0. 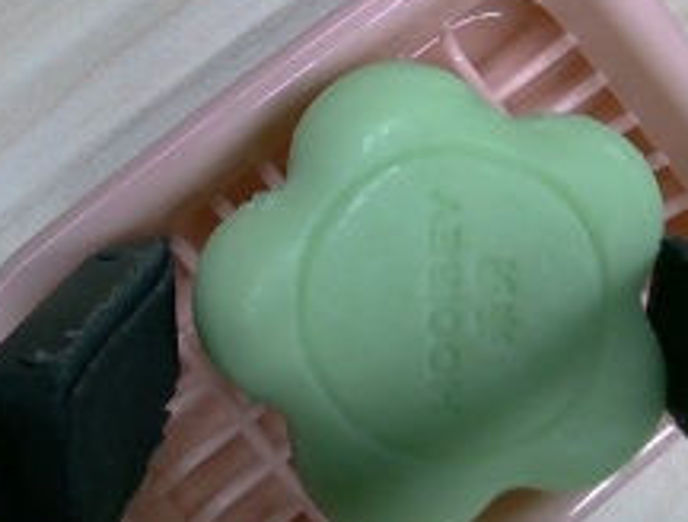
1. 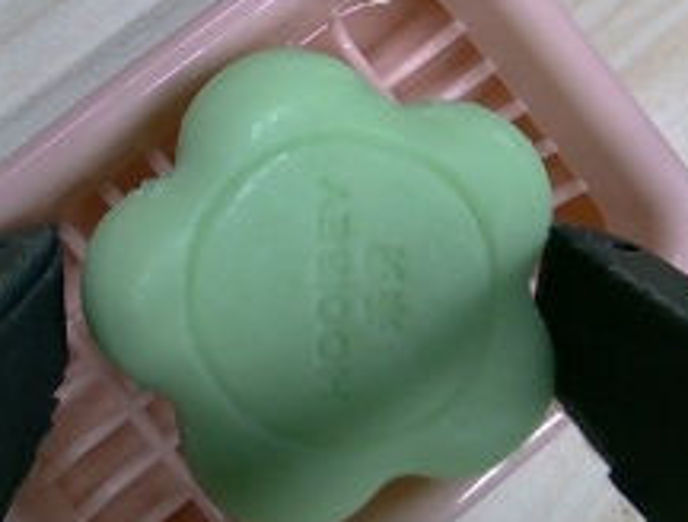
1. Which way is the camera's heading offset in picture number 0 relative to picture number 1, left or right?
left
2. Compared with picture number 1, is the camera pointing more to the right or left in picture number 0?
left
